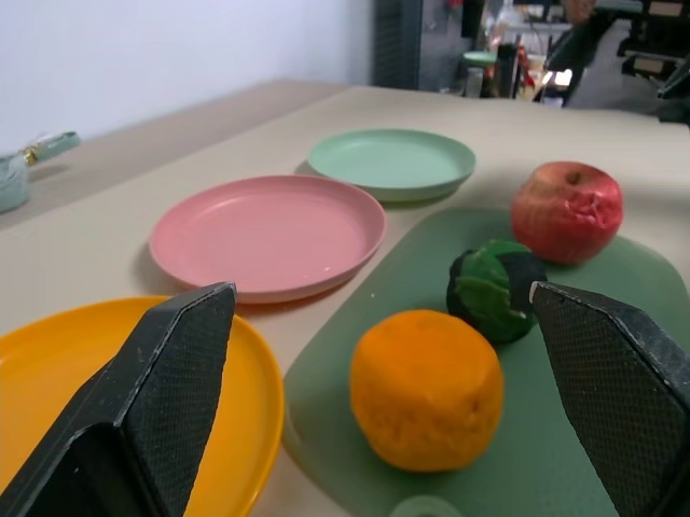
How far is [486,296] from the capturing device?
0.234 m

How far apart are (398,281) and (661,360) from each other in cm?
25.2

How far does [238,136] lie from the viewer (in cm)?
62.2

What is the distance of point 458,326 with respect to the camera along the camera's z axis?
19.6 centimetres

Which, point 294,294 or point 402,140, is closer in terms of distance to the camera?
point 294,294

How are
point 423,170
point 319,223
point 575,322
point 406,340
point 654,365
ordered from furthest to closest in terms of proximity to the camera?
point 423,170 → point 319,223 → point 406,340 → point 575,322 → point 654,365

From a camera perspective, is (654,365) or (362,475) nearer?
(654,365)

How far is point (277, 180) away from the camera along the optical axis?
17.01 inches

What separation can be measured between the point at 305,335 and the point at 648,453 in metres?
0.220

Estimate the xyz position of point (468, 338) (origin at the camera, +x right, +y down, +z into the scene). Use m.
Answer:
(0.054, 0.035, 0.188)

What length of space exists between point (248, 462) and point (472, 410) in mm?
103

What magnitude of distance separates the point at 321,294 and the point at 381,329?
115mm

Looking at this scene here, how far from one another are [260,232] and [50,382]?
19.1cm

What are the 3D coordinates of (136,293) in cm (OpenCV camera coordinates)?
(-15.0, 2.4, 30.5)

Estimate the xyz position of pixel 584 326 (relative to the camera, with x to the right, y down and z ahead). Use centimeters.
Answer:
(4.6, 1.3, 8.1)

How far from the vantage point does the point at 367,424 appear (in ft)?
0.596

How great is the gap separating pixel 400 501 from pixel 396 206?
29.2 centimetres

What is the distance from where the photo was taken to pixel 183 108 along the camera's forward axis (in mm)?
763

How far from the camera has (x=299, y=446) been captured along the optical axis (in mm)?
205

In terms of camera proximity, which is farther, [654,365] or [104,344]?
[104,344]

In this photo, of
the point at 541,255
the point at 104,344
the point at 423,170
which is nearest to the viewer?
the point at 104,344

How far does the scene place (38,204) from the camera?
0.441 meters

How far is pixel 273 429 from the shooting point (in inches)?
7.78
